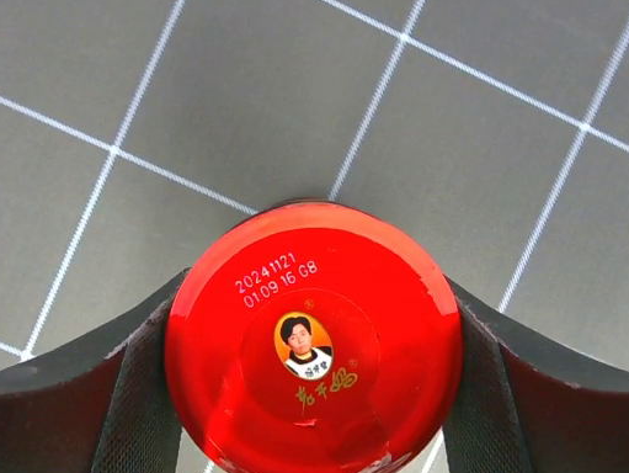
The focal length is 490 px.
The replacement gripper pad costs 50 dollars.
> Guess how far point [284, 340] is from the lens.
It's roughly 4.1 in from the lens.
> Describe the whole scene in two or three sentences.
A jar or similar container with a shiny red round lid is seen from above, with dark gripper fingers on either side of it. The lid has a small oval portrait, gold writing and a printed code on it. The surface around it is grey with a grid of pale lines.
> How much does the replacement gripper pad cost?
The replacement gripper pad costs 50 dollars.
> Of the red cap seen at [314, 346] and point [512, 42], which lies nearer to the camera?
The red cap seen at [314, 346] is in front.
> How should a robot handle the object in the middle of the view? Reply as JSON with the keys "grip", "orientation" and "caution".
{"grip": "hold it firmly from two opposite sides", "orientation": "keep it upright", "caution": "avoid squeezing too hard or dropping it, as it may be breakable"}
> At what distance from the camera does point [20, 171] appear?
Around 9.0 in.
